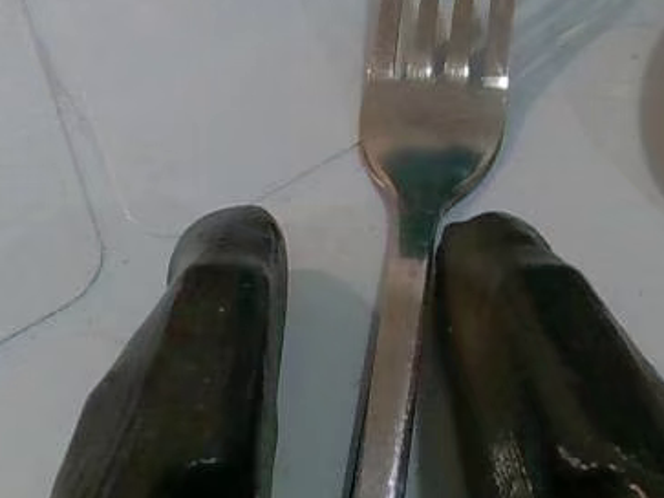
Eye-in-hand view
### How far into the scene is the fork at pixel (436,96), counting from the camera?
Roughly 12.0cm.

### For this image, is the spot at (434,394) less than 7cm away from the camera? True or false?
False

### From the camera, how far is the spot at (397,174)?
Looks like 11.2cm.

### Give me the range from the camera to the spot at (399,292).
10.0cm, roughly.

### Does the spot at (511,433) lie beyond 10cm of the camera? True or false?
False

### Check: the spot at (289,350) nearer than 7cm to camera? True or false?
False

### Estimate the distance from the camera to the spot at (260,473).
Close to 7.1cm.

